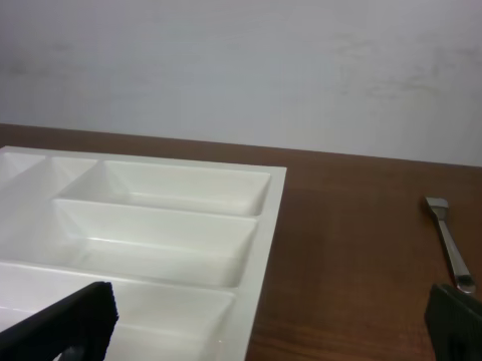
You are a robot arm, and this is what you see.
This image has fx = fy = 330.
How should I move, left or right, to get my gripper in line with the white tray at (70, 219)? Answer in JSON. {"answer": "left"}
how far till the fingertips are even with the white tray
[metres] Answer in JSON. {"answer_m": 0.255}
